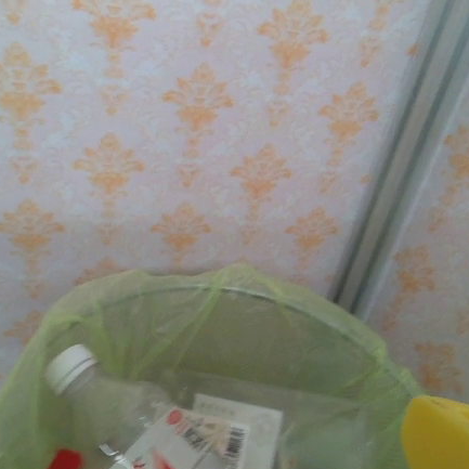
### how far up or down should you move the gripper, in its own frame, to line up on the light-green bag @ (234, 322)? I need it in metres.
You'd move 0.143 m down.

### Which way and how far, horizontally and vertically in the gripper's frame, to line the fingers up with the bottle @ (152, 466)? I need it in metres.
Shift 0.022 m left and 0.130 m down.

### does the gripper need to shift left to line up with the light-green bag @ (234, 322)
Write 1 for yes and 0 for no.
0

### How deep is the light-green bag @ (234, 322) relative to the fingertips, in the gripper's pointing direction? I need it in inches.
About 9.5 in.

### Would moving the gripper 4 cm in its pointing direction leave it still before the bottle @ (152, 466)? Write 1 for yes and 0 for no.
1

